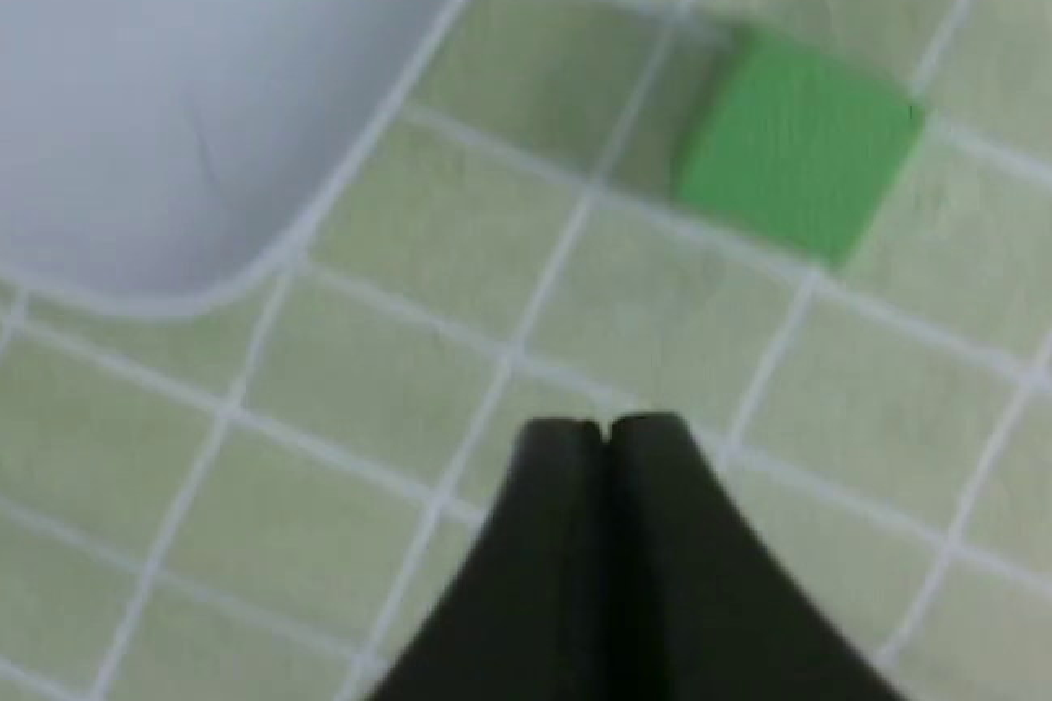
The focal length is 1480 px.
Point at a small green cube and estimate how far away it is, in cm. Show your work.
Location: (808, 129)
Edge pixels: (706, 109), (888, 190)
Size in the image = sqrt((888 - 706)^2 + (190 - 109)^2) = 199 px
Actual size: about 3.5 cm
Depth = focal length * actual size / size in the image = 1480 * 3.5 / 199 = 26.0 cm
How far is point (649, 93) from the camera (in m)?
0.30
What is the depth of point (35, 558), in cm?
32.1
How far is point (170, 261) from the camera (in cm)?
29.2
